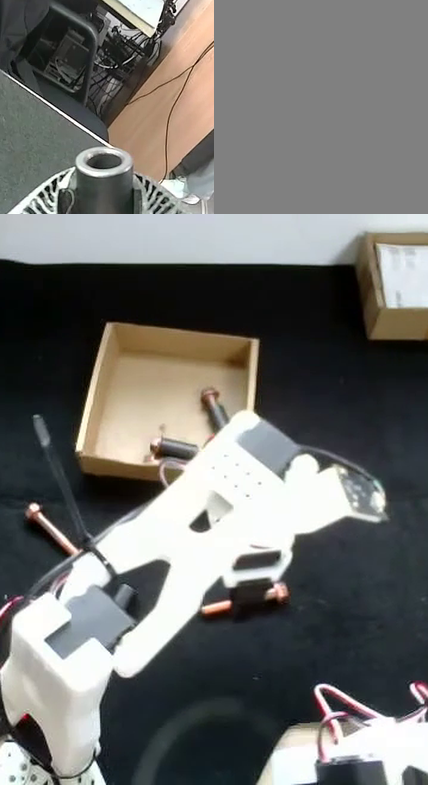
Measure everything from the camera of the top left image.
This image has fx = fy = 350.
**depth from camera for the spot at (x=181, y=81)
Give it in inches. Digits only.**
52.8

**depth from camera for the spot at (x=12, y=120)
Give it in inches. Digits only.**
13.0

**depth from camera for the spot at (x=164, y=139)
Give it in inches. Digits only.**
58.7

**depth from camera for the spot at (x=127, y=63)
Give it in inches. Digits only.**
66.1

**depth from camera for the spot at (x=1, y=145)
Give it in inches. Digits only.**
11.9

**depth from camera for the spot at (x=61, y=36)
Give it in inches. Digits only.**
50.2

